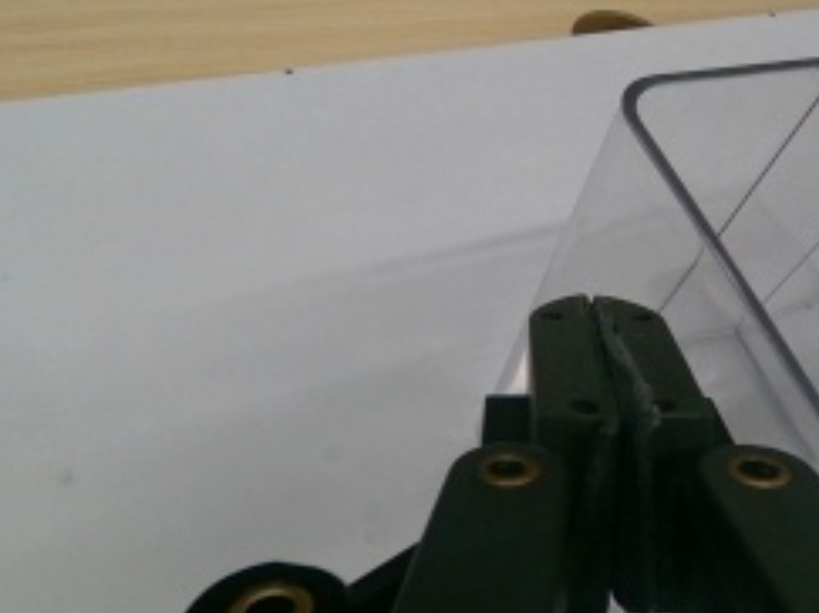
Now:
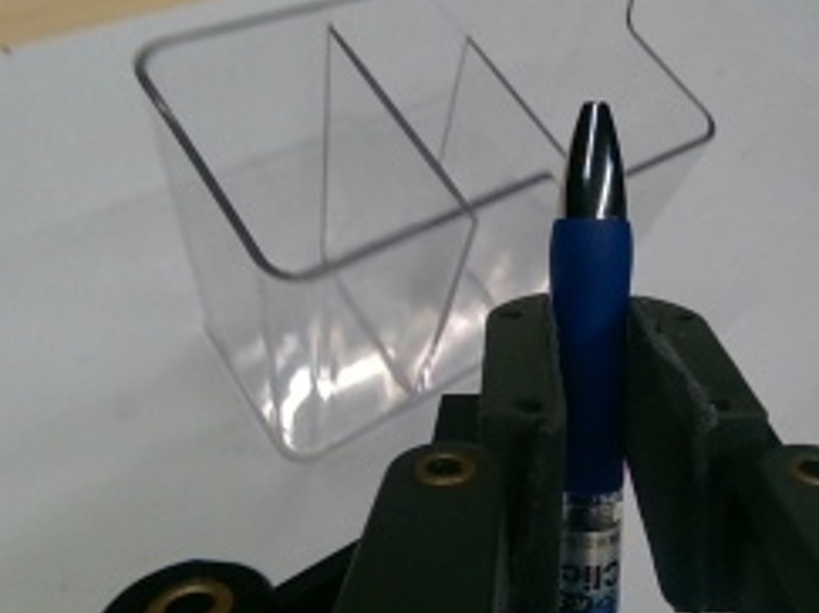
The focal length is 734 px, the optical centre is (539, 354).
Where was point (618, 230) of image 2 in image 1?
moved
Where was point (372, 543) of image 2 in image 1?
on the gripper
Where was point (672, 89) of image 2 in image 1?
out of view
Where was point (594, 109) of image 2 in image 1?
moved
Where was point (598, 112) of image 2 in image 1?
moved
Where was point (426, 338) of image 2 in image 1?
out of view
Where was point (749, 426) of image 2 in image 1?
on the gripper
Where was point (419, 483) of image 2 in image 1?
on the gripper
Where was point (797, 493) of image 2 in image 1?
on the gripper
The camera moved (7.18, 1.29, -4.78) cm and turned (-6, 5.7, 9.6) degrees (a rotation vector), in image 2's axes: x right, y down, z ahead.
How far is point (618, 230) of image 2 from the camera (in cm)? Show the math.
Match in image 1: it moved, so can't triangulate
Estimated depth ≈ 9.5 cm
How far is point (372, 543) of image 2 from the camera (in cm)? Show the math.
Match in image 1: it moves with the camera, so can't triangulate
Estimated depth ≈ 6.1 cm
